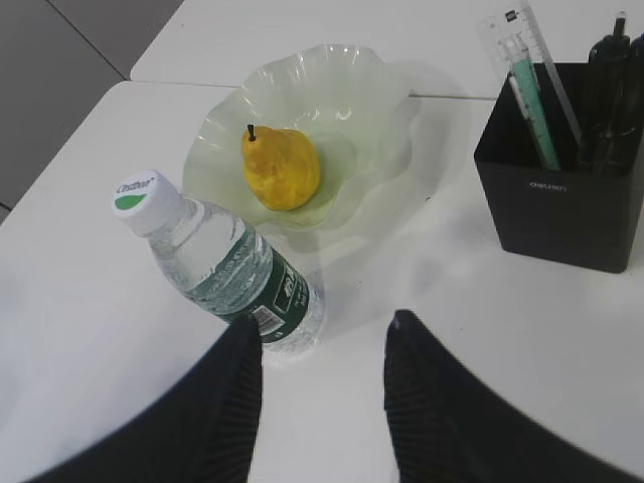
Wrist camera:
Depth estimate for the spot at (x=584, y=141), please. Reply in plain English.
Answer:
From where the picture was taken, the spot at (x=584, y=141) is about 27.3 cm away.
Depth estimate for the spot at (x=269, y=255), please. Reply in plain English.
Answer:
From where the picture was taken, the spot at (x=269, y=255) is about 32.0 cm away.
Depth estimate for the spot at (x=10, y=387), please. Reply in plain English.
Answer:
From where the picture was taken, the spot at (x=10, y=387) is about 51.1 cm away.
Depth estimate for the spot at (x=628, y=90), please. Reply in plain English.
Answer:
From where the picture was taken, the spot at (x=628, y=90) is about 24.2 cm away.
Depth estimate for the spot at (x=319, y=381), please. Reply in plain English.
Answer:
From where the picture was taken, the spot at (x=319, y=381) is about 35.6 cm away.
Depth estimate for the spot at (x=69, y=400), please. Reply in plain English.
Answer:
From where the picture was taken, the spot at (x=69, y=400) is about 46.1 cm away.
